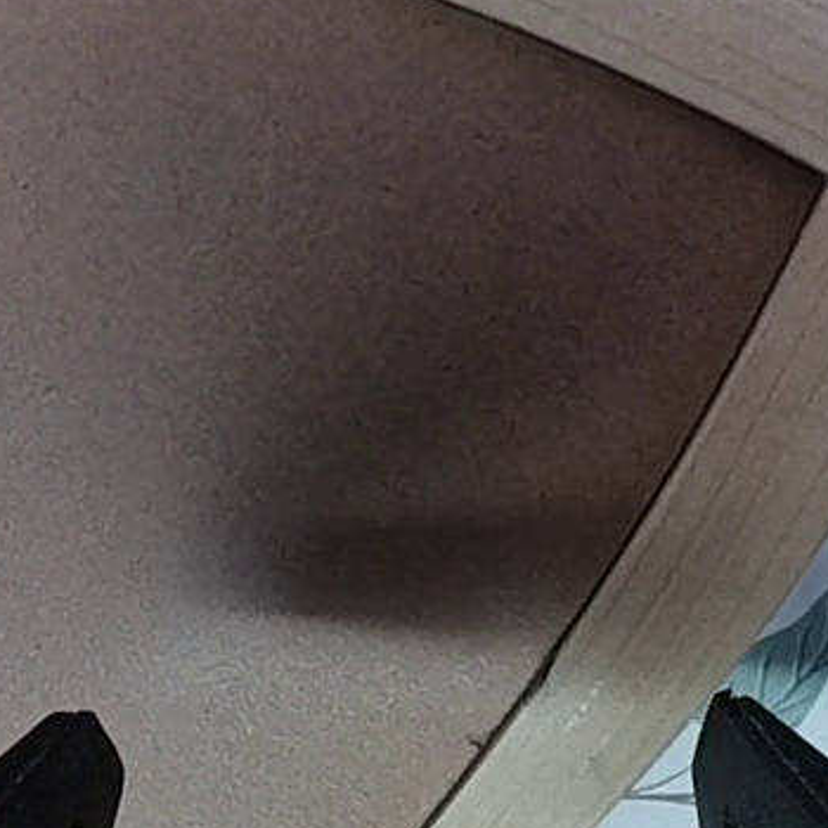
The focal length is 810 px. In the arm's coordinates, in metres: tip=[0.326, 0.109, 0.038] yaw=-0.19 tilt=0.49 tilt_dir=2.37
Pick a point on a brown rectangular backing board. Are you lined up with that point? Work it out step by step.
Brown rectangular backing board: at (188, 337)
Spot straight below the gripper: (451, 684)
Gap right in the image ≈ -0.041 m
Gap up in the image ≈ 0.049 m
Image right, in the arm's axes = (cos(yaw), sin(yaw)) = (cos(-0.19), sin(-0.19)) = (0.982, -0.189)
Image up, in the arm's axes = (-sin(yaw), cos(yaw)) = (0.189, 0.982)
Move = gap right · image right + gap up · image up = -0.041 · (0.982, -0.189) + 0.049 · (0.189, 0.982) = (-0.031, 0.056) m
New position = tip + move = (0.326, 0.109) + (-0.031, 0.056) = (0.295, 0.165) m
Length of the move = √((-0.031)² + 0.056²) = 0.064 m
Lined up (within 0.02 m)? 0.064 ≥ 0.02, so no
